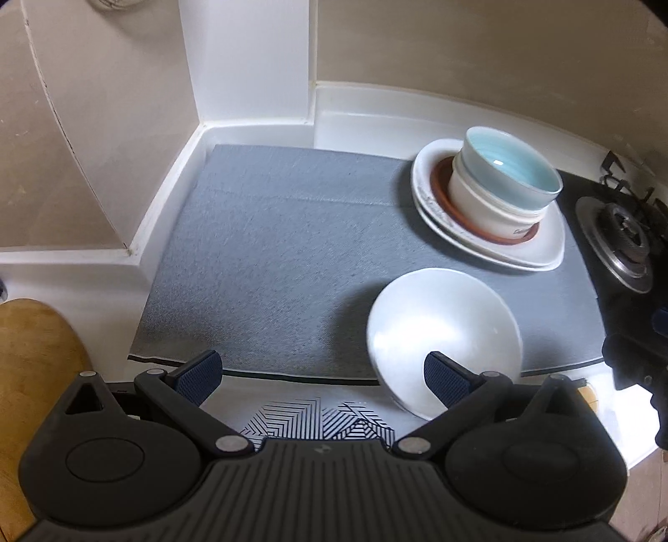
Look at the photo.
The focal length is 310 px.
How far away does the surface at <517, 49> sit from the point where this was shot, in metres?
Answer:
0.331 m.
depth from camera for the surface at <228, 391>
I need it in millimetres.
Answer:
222 mm.
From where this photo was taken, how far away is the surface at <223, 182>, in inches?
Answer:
13.1 in.
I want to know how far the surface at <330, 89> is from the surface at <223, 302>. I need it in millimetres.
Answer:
382 mm.
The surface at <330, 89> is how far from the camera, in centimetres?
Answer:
43.0 cm.
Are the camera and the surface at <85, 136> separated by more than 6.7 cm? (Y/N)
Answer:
Y.
